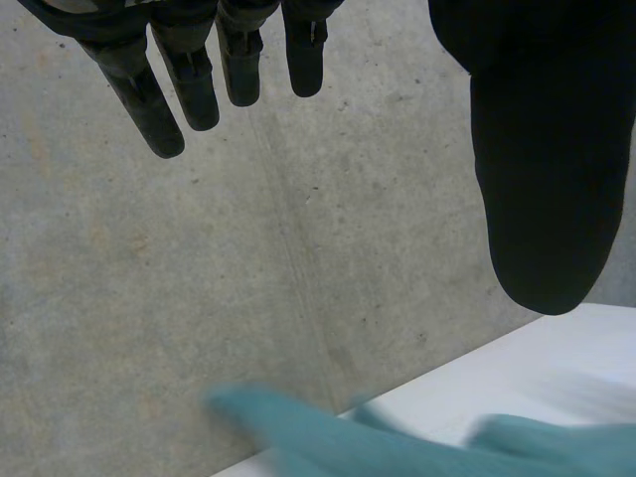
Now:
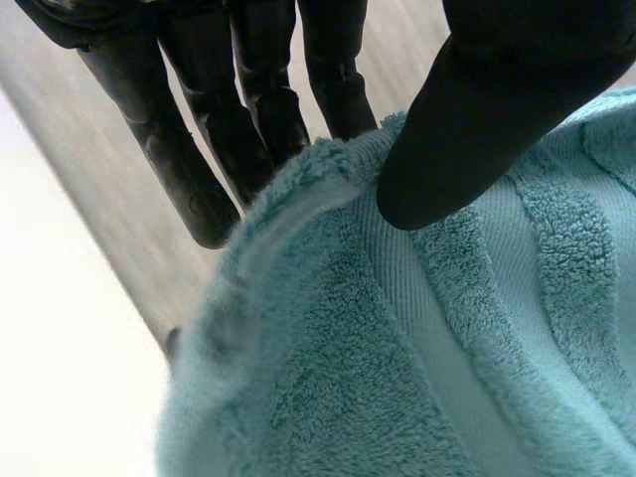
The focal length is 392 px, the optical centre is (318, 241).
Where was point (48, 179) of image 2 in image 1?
out of view
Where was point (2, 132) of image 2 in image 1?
out of view
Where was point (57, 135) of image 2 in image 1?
out of view
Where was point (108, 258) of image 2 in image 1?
out of view
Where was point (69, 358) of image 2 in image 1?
out of view
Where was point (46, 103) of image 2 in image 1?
out of view
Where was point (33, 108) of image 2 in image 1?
out of view
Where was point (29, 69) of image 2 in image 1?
out of view
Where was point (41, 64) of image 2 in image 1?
out of view
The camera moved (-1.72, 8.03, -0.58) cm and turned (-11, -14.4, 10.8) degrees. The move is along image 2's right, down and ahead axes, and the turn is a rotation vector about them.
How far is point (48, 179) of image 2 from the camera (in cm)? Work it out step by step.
Match in image 1: out of view, so can't triangulate
Depth: about 63.8 cm
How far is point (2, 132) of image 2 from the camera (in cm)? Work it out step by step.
Match in image 1: out of view, so can't triangulate
Depth: about 59.6 cm
